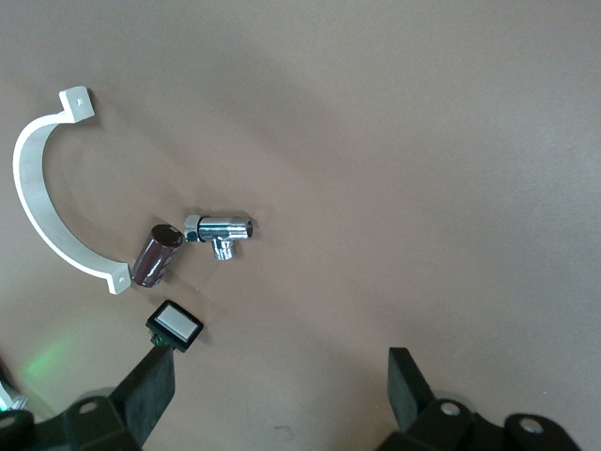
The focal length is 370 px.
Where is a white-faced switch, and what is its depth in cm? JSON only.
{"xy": [175, 325], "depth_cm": 37.3}
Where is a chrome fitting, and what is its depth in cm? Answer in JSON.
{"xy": [221, 230], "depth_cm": 31.4}
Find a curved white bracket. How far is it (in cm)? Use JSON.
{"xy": [38, 202], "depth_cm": 36.4}
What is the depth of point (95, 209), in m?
0.365
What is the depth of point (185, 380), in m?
0.439
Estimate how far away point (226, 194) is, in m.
0.320
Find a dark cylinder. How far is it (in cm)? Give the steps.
Pixel: (155, 254)
Edge pixels: (138, 285), (172, 226)
Apparent size = sqrt((172 - 138)**2 + (285 - 226)**2) = 68 px
Real size ~ 6.6 cm
Depth = focal length * real size / apparent size = 370 * 6.6 / 68 = 35.9 cm
